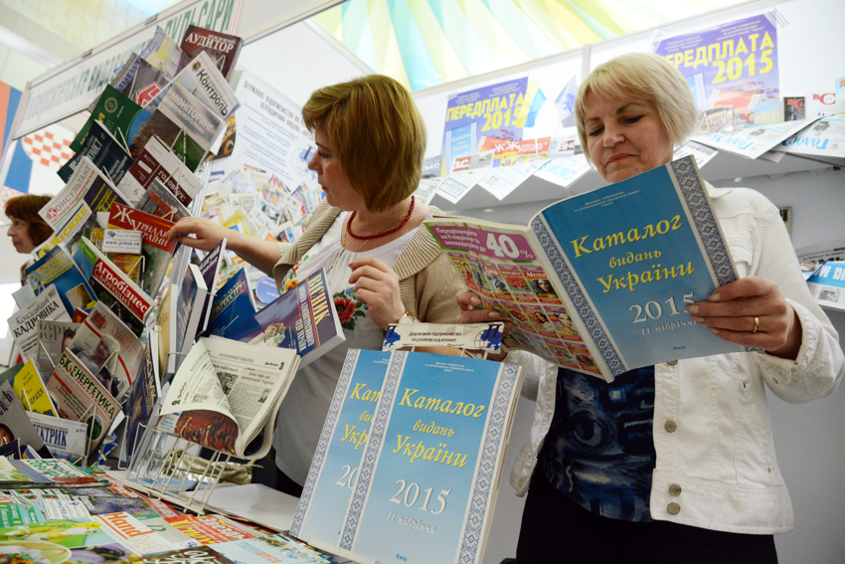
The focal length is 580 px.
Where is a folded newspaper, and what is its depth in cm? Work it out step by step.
Pixel: (229, 396)
Endpoints: (163, 431), (298, 357)
Size in the image = √((298 - 163)² + (431 - 357)²) = 154 px
True size ≈ 23.6 cm
Distance from the camera = focal length × true size / size in the image = 580 × 23.6 / 154 = 88.9 cm
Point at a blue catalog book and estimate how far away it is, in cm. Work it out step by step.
Pixel: (601, 273)
Endpoints: (464, 279), (733, 267)
Size in the image = √((733 - 464)² + (279 - 267)²) = 269 px
True size ≈ 31.6 cm
Distance from the camera = focal length × true size / size in the image = 580 × 31.6 / 269 = 68.1 cm
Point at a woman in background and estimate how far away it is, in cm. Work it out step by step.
Pixel: (350, 245)
Endpoints: (299, 492), (386, 78)
Size in the image = √((386 - 299)² + (492 - 78)²) = 423 px
True size ≈ 79.7 cm
Distance from the camera = focal length × true size / size in the image = 580 × 79.7 / 423 = 109.3 cm
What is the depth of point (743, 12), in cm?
168.1
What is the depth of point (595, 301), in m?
0.70
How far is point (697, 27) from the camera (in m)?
1.74
